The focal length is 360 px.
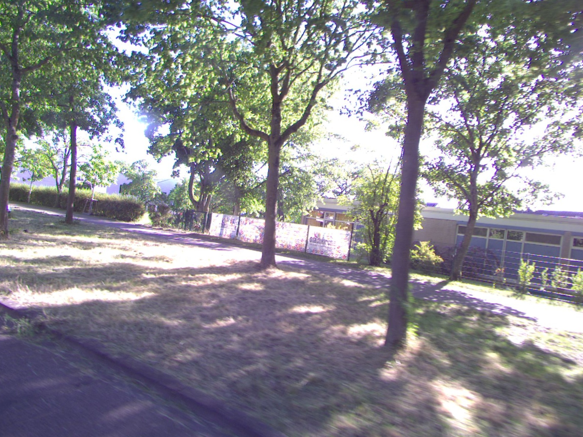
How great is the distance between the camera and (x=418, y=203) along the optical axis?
443 cm

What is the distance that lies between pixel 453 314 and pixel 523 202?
379 inches

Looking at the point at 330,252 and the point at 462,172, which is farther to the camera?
the point at 330,252

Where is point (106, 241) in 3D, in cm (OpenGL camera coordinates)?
(-682, -82, -1346)

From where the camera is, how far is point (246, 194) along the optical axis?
2228 centimetres

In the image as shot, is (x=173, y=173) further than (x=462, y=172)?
Yes

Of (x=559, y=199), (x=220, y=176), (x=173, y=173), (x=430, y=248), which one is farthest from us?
(x=173, y=173)

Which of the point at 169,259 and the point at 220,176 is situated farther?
the point at 220,176

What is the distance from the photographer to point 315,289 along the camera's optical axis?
857 cm

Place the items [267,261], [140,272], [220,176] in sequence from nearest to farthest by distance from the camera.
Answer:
[140,272]
[267,261]
[220,176]

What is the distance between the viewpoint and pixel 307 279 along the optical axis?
9627mm

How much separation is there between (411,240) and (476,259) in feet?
60.3

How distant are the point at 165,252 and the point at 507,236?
58.4 ft

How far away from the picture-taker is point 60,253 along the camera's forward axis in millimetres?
8904

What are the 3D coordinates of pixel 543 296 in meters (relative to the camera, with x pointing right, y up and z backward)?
(10.04, -3.02, -13.98)

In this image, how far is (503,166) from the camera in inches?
520

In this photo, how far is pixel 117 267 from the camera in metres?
8.21

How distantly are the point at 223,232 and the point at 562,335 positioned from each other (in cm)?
1830

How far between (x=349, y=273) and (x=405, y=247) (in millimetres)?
8746

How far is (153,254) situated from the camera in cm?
1159

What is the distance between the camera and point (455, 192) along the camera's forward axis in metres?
19.2

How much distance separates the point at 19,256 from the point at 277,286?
18.5ft

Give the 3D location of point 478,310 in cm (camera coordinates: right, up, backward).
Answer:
(457, -215, -860)
